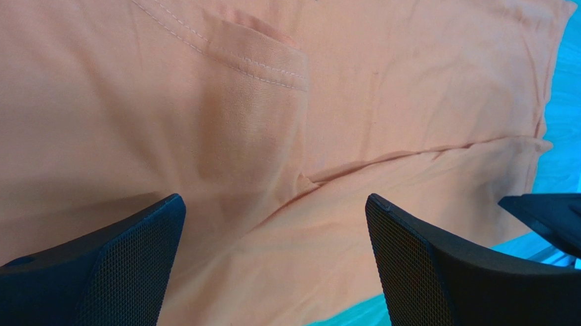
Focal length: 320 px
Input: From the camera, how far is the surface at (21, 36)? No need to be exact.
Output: 12 centimetres
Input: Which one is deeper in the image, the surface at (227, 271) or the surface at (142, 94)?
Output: the surface at (227, 271)
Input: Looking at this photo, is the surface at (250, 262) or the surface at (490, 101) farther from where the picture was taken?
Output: the surface at (490, 101)
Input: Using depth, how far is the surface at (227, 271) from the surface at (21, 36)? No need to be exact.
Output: 15 centimetres
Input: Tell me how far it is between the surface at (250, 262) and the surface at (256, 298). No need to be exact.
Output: 3 centimetres
